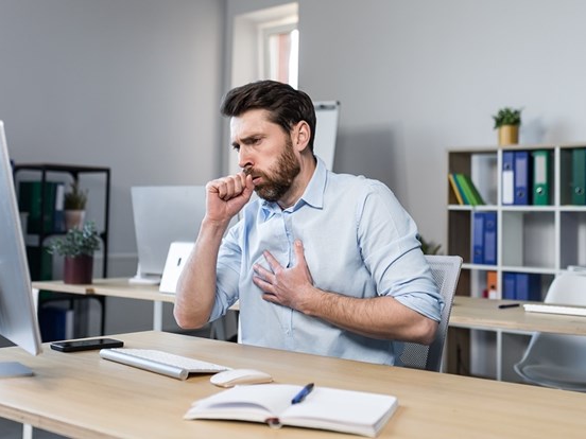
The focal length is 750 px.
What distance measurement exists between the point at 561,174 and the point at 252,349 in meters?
3.03

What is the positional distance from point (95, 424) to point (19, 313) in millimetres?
306

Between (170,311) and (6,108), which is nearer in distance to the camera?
(6,108)

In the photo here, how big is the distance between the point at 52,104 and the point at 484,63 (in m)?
2.82

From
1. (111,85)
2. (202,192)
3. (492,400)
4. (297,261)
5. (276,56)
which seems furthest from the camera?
(276,56)

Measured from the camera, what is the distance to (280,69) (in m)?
6.23

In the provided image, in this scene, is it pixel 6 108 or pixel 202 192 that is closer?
pixel 202 192

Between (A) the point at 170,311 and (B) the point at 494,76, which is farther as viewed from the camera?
(A) the point at 170,311

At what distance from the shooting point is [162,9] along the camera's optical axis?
5677mm

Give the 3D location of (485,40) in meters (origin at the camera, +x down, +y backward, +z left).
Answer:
(-1.15, -4.86, -1.24)

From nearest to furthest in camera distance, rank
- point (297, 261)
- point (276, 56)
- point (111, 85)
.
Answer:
point (297, 261), point (111, 85), point (276, 56)

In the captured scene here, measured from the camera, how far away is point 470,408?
1.19 meters

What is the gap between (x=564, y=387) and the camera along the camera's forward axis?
9.55 ft

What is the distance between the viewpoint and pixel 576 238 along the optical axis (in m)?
4.46

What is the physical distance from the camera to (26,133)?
4752mm

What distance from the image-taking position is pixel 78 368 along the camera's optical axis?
1.48 m

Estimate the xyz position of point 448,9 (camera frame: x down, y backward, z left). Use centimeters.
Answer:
(-140, -503, -104)

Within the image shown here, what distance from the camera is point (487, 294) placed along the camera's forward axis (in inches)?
179

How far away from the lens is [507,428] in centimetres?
107

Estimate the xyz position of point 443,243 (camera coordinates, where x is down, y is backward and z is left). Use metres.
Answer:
(0.16, -4.90, -0.97)

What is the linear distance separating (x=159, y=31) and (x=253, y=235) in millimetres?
4068

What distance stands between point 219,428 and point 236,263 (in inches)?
38.9

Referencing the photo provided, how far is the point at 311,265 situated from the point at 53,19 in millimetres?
3810
